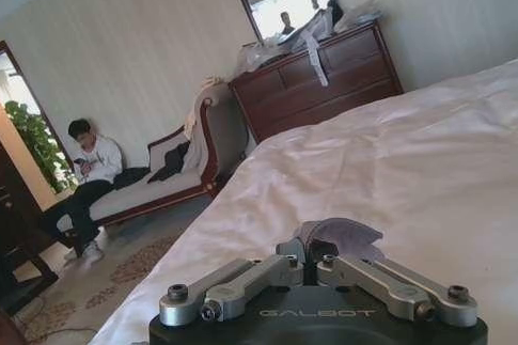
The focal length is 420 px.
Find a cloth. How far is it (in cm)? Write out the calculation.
Position in the image: (103, 158)
Edge pixels: (97, 136), (98, 180)
Size in pixels = sqrt((98 - 97)**2 + (180 - 136)**2) = 44 px
Physical size ~ 44.2 cm
Depth = focal length * physical size / size in pixels = 420 * 44.2 / 44 = 421.9 cm
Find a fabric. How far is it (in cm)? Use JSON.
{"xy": [490, 177], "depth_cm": 65.5}
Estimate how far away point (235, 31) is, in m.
3.544
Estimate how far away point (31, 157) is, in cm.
502.1
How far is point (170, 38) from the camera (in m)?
3.694
